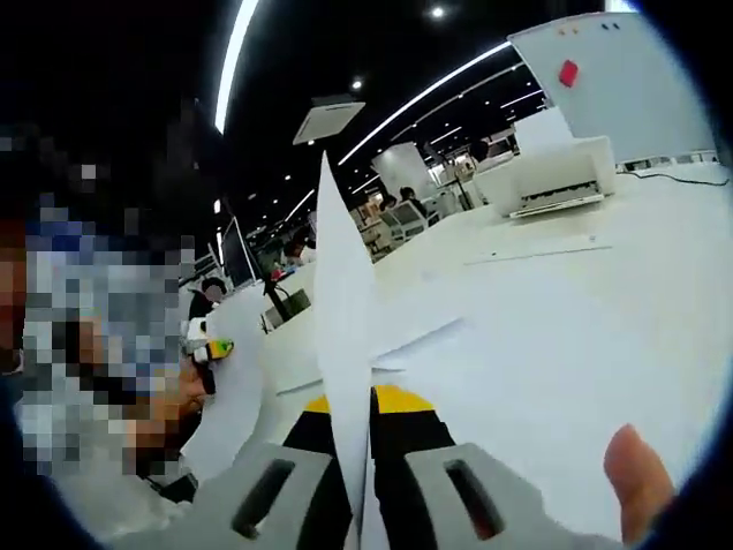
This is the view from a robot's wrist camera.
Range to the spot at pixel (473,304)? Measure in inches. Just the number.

11.8

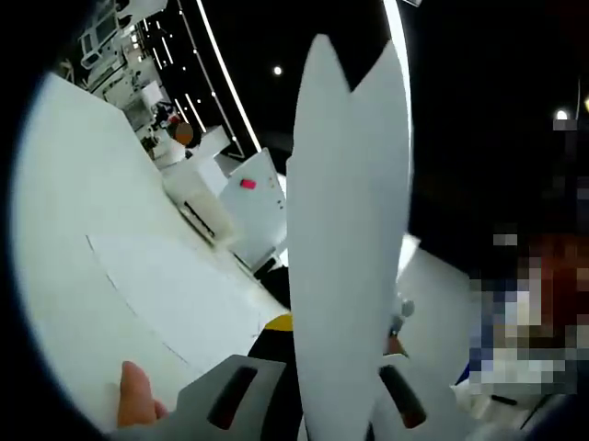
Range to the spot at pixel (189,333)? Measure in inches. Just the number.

5.1

